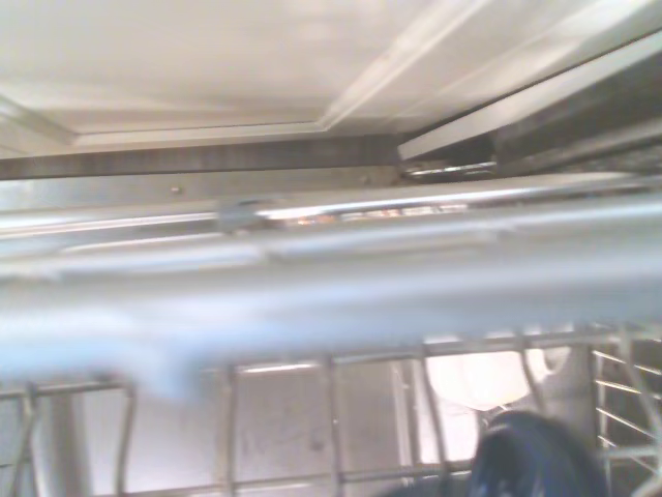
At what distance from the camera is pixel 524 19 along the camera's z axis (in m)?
0.287

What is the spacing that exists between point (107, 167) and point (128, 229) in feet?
1.080

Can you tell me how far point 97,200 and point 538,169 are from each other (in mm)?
305

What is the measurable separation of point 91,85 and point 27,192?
9.1cm

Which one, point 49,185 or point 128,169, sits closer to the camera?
point 49,185

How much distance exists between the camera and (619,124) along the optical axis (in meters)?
0.309

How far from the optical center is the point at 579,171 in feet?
1.250

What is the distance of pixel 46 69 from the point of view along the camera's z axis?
333 mm

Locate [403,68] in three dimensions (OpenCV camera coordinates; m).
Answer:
(0.038, -0.109, 0.369)

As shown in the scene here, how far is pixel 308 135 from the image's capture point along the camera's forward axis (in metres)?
0.673

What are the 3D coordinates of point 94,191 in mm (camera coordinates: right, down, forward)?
(-167, -42, 426)

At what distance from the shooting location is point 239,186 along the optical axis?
0.478 metres

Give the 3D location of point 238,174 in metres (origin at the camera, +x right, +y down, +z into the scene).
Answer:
(-0.078, -0.060, 0.478)

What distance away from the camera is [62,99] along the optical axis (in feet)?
1.380

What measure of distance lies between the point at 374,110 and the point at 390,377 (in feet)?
0.746

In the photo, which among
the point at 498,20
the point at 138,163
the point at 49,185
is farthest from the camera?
the point at 138,163

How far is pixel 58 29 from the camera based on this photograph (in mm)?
264

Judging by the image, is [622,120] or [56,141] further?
[56,141]

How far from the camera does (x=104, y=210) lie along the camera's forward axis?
420 mm

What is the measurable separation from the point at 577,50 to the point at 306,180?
9.29 inches

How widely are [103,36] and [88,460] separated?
31.5 centimetres

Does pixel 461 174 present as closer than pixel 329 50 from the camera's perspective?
No

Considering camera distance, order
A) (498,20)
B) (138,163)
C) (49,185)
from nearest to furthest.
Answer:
(498,20) < (49,185) < (138,163)
